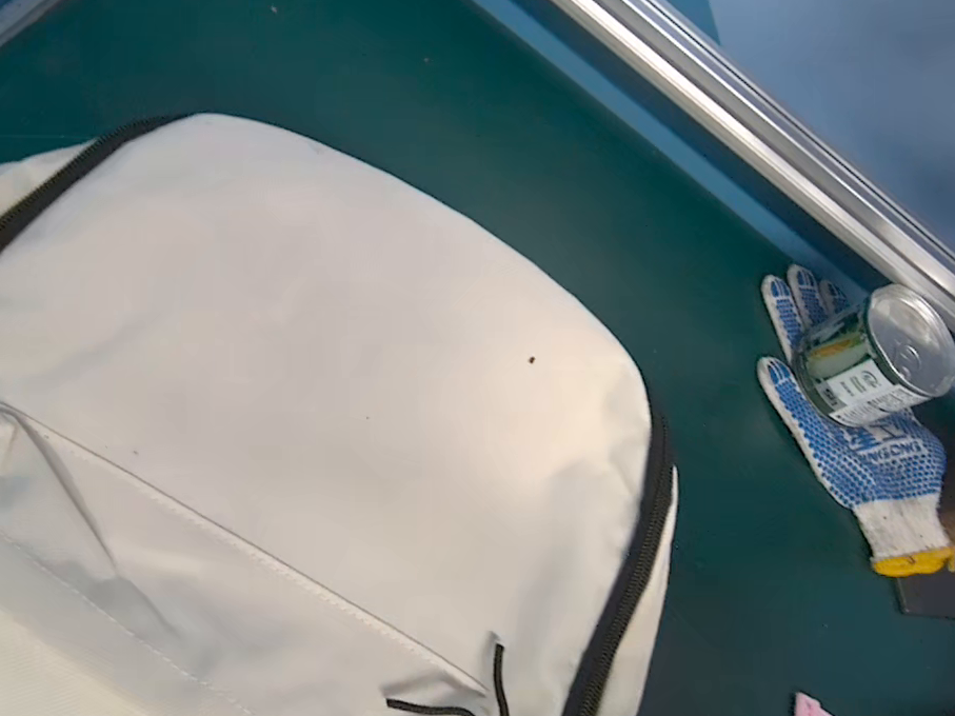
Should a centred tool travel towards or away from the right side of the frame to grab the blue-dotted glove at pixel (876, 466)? Towards.
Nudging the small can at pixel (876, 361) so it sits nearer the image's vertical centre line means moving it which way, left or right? Left.
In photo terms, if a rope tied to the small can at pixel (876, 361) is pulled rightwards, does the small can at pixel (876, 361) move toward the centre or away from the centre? Away from the centre.
